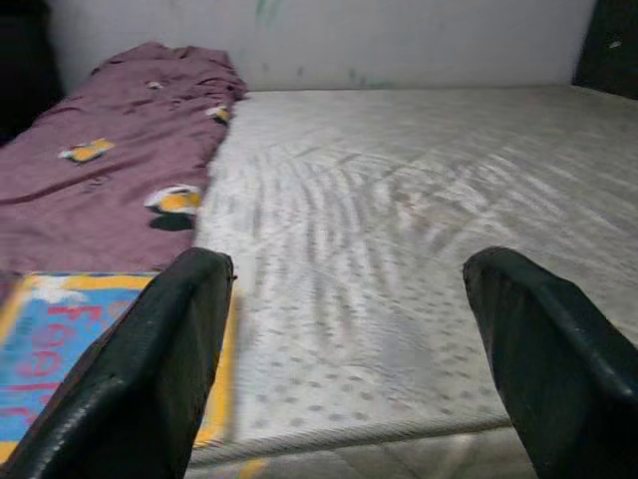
Please identify which of pixel column 36, row 258 and pixel column 31, row 147 is nearest the camera. pixel column 36, row 258
Quick one: pixel column 193, row 133 or pixel column 197, row 403, which is farther out from the camera? pixel column 193, row 133
depth from camera for pixel column 327, row 244 50.2 cm
Give the depth of pixel column 230, row 145 relative to the camera. 85.7 cm
What's the length of the vector from pixel column 230, row 145 to pixel column 36, row 258? 50.7 cm
Please determine how far apart pixel column 327, row 244 and pixel column 407, row 412 are. 24.3 cm
